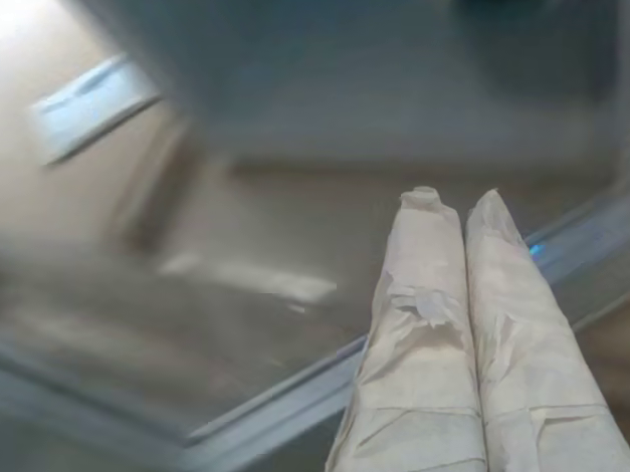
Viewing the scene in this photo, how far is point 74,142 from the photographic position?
0.648 metres

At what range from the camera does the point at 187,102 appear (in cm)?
48.7

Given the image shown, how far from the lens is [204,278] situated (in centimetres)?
50.8

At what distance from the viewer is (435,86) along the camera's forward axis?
0.458m

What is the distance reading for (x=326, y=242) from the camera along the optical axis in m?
0.480

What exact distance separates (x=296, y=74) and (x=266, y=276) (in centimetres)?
15.8

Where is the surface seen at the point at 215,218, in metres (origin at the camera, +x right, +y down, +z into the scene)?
(-0.077, -0.013, 0.535)

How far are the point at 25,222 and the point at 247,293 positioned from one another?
0.820 ft

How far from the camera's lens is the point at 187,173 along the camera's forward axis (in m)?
0.567

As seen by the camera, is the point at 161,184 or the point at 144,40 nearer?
the point at 144,40

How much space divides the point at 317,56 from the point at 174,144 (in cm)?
14.1

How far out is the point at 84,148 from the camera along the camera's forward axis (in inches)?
25.32

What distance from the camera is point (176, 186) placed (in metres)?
0.562

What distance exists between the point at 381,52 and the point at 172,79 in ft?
0.494

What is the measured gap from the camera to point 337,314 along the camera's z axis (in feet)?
1.467

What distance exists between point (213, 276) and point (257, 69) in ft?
0.543

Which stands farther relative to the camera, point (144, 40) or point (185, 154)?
point (185, 154)

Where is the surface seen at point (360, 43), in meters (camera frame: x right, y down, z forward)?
(0.036, -0.146, 0.505)

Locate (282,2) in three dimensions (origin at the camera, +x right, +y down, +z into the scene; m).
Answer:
(-0.025, -0.192, 0.559)

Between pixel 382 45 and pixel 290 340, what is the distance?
0.751ft
